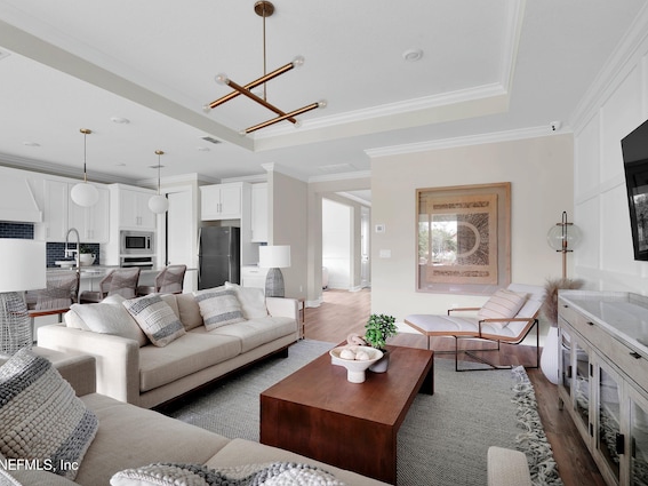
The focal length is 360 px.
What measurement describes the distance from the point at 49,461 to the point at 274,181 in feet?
16.8

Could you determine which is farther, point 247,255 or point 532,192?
point 247,255

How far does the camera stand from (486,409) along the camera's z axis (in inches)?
101

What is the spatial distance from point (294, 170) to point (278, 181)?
405 mm

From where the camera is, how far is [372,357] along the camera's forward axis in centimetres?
221

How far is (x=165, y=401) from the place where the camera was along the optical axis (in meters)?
2.36

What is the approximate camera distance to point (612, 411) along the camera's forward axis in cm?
163

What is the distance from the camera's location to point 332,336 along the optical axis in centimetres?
460

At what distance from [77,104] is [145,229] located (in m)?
3.66

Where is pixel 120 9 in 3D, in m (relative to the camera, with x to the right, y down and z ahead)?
(-1.39, -1.59, 2.43)

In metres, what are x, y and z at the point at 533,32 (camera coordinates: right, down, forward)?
(1.36, -1.37, 2.37)

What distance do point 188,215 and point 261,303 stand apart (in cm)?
363

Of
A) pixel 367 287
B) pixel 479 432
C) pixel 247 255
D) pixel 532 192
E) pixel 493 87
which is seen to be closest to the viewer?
pixel 479 432

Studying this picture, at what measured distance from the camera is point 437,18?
2.60 metres

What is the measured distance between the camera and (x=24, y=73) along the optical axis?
9.18 ft

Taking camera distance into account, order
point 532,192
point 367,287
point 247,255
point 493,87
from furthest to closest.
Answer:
point 367,287
point 247,255
point 532,192
point 493,87

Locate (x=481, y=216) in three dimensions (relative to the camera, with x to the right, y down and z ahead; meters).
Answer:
(1.95, -0.33, 4.49)

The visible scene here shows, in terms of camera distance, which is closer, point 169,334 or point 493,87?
point 169,334

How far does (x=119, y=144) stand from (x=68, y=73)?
6.83 ft

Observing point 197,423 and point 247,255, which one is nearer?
point 197,423

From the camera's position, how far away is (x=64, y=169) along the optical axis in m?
6.07

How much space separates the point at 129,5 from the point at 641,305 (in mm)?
3759

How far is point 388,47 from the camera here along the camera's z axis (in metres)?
2.94
